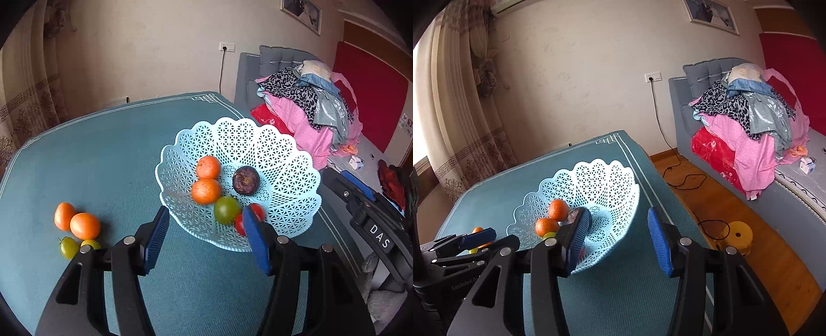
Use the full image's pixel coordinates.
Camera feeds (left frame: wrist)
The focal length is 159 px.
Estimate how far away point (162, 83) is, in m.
1.25
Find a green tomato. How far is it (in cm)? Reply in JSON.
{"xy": [226, 210], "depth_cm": 17.6}
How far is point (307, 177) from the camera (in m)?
0.19
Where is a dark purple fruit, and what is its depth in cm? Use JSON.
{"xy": [246, 180], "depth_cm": 21.2}
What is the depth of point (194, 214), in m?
0.18
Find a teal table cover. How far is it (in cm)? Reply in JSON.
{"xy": [102, 155], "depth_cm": 27.0}
